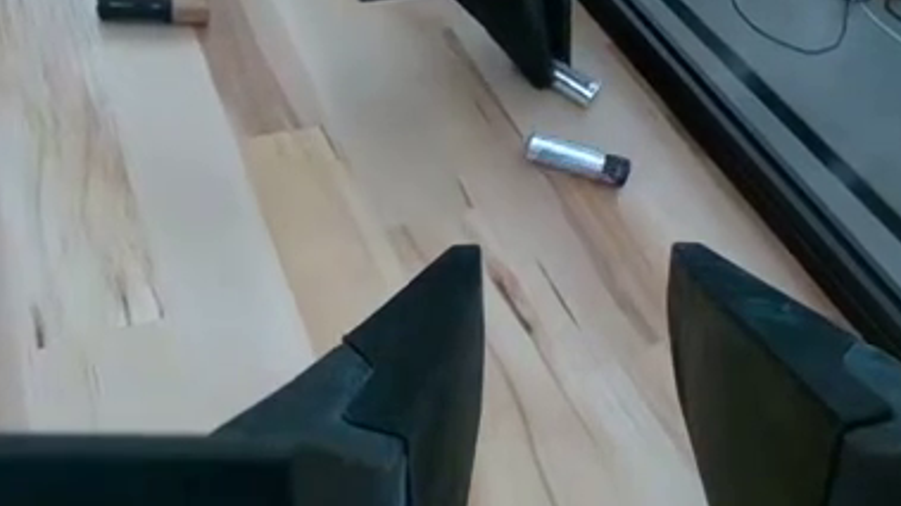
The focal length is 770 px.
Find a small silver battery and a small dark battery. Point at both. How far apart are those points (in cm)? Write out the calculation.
Small silver battery: pixel (562, 155), depth ≈ 36.0 cm
Small dark battery: pixel (122, 5), depth ≈ 35.4 cm
Offset across the image ≈ 21.6 cm
Depth offset = 36.0 - 35.4 = 0.6 cm
Straight-line distance = √(offset across the image² + depth offset²) = √(21.6² + 0.6²) = 21.6 cm
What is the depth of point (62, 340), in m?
0.249
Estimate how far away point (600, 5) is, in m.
0.464
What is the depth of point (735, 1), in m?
2.334
